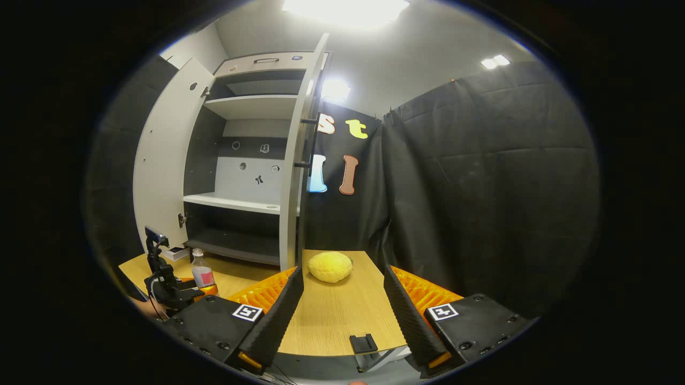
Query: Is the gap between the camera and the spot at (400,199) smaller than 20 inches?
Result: no
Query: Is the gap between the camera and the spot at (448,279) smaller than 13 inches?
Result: no
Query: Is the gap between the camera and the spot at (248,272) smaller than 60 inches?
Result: yes
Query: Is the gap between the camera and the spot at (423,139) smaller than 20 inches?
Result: no
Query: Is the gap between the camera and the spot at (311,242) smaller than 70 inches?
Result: yes
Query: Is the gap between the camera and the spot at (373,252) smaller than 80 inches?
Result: yes
